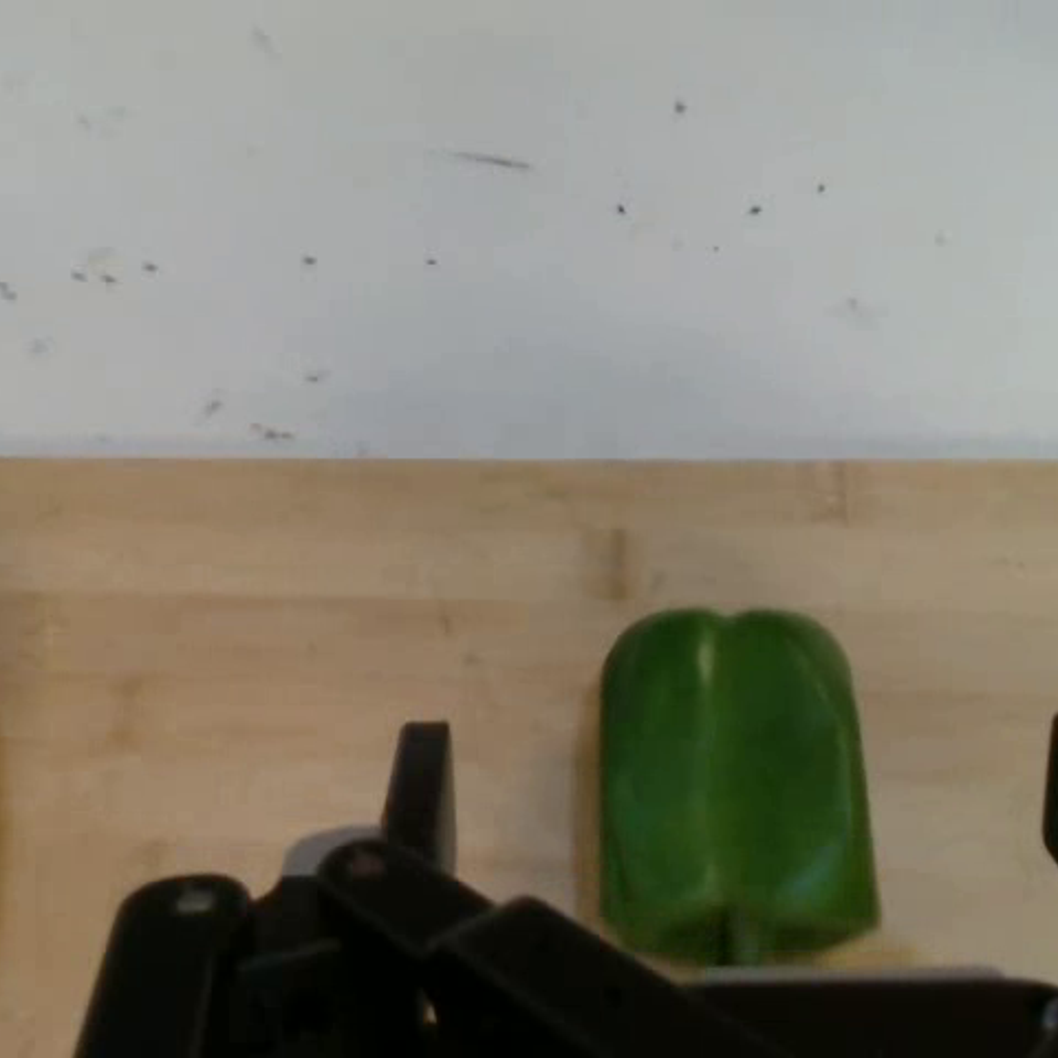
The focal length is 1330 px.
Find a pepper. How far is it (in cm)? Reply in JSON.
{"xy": [737, 821], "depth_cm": 29.0}
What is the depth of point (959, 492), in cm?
37.8
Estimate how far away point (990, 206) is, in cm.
41.6
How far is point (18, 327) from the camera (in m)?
0.45
